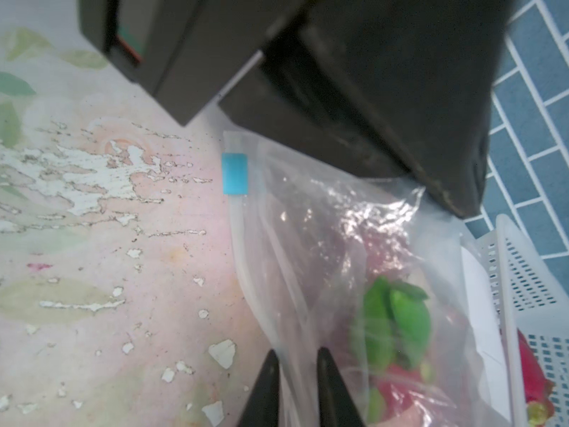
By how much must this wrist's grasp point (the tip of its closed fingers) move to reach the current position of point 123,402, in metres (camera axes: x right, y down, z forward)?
(-0.103, 0.055, 0.053)

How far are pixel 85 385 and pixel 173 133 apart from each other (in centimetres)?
17.7

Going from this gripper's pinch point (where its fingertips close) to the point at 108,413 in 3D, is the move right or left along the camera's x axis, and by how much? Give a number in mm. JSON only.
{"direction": "left", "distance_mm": 108}

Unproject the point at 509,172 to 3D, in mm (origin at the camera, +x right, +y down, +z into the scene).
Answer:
(380, -65, 393)

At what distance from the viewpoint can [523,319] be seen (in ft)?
1.206

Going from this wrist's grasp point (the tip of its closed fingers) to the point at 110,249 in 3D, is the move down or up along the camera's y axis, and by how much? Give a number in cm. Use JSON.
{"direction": "up", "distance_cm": 3.1}

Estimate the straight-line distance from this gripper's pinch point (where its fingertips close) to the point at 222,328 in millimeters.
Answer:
113

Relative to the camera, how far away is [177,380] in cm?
16.4

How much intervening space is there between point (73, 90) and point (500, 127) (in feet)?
1.808

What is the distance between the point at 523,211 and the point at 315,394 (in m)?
0.478

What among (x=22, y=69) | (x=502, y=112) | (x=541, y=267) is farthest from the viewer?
(x=502, y=112)

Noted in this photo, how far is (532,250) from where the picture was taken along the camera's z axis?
327 mm

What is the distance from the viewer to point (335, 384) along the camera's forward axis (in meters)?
0.072

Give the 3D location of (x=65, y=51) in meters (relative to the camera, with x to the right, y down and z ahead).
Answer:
(-0.166, -0.114, 0.191)

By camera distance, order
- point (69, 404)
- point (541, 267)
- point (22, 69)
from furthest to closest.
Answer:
point (541, 267)
point (22, 69)
point (69, 404)

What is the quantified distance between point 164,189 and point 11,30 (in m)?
0.138

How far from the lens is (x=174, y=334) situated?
0.562 ft

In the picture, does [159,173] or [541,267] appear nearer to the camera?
[159,173]

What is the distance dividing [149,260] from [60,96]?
12.6cm

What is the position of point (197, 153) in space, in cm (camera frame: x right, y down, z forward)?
(-7.9, -5.1, 22.3)

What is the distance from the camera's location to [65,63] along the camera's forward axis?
0.620 feet

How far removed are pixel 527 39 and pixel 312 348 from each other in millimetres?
492

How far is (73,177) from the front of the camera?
0.169 metres

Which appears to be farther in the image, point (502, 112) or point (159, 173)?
point (502, 112)

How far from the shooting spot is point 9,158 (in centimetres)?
15.5

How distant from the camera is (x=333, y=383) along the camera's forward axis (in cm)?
7.2

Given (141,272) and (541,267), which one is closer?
(141,272)
